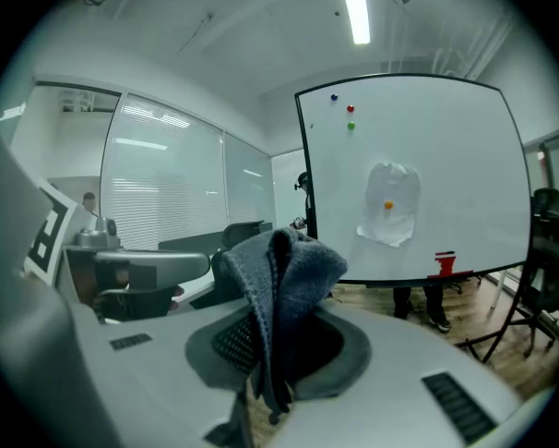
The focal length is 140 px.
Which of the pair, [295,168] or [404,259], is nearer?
[404,259]

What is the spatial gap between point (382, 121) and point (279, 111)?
2883 millimetres

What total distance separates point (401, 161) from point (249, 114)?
266.7cm

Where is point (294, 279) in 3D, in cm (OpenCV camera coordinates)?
(0.9, 3.4, 8.2)

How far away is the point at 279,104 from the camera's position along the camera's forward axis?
2.433 meters

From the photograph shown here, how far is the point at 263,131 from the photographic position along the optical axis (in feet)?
8.290

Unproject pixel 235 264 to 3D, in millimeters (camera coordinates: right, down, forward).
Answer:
(-27, 25, 81)

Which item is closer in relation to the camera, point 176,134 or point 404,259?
point 404,259

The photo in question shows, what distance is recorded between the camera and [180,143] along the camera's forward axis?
1170 mm

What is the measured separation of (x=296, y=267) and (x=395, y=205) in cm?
54.0

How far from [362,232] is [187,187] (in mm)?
1547

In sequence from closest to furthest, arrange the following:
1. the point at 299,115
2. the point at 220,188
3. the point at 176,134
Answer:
the point at 299,115
the point at 176,134
the point at 220,188

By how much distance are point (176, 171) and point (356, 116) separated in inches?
59.56

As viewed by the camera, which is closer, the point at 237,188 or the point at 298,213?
the point at 237,188

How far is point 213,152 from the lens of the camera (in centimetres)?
155.4

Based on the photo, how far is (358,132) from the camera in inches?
17.92

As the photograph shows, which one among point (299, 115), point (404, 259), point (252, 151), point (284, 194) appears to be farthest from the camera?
point (284, 194)

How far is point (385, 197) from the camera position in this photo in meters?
0.435

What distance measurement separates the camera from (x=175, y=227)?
1148mm

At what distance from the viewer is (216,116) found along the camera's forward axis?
1535mm

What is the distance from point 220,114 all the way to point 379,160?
6.914 ft

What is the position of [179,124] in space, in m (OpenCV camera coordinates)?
(-1.066, -1.074, 1.124)

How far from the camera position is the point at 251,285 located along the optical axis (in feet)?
0.251
